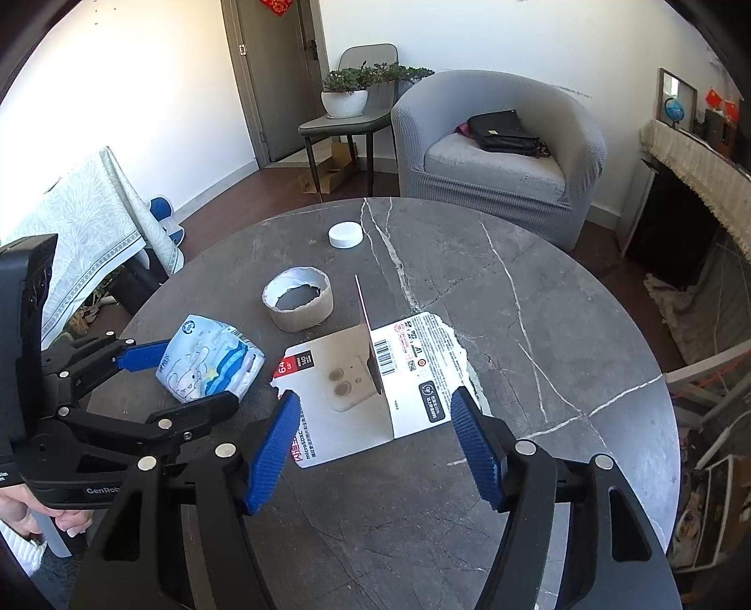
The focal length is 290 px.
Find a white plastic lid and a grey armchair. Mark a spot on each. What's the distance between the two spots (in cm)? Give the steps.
White plastic lid: at (345, 233), depth ≈ 25.0 cm
Grey armchair: at (543, 195), depth ≈ 73.6 cm
Difference across the image ≈ 63.6 cm
Depth difference = 73.6 − 25.0 = 48.6 cm
Distance = √(difference across the image² + depth difference²) = √(63.6² + 48.6²) = 80.0 cm
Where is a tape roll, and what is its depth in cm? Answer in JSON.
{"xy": [298, 318], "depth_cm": 18.6}
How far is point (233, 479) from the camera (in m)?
0.062
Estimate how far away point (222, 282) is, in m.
0.241
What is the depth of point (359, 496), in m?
0.122
